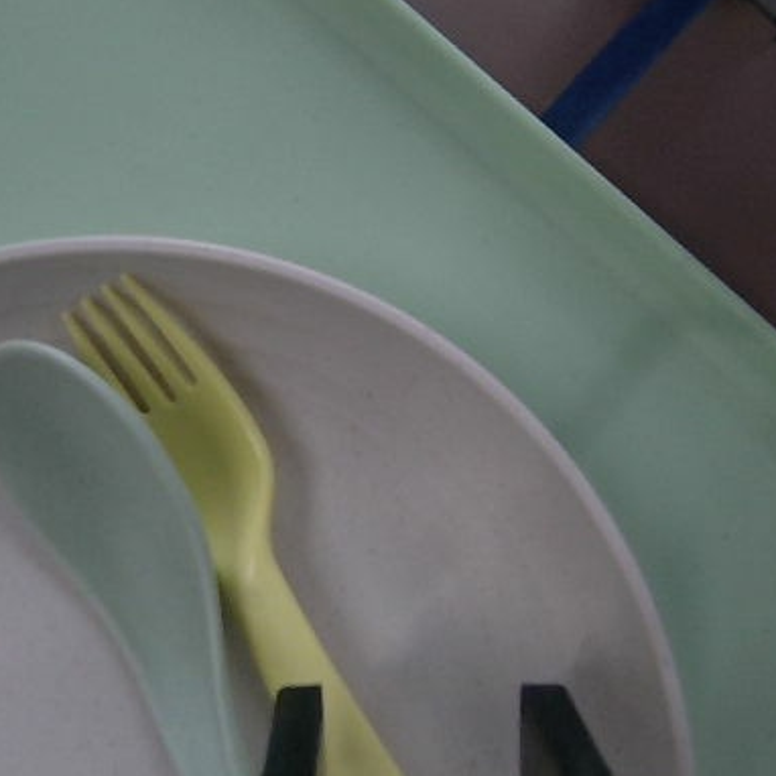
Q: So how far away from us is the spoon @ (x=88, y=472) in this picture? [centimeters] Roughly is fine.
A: 18 centimeters
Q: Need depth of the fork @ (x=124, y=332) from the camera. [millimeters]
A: 182 millimeters
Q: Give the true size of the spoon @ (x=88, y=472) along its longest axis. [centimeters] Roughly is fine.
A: 8 centimeters
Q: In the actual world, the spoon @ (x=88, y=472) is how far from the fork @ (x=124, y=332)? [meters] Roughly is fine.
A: 0.03 meters
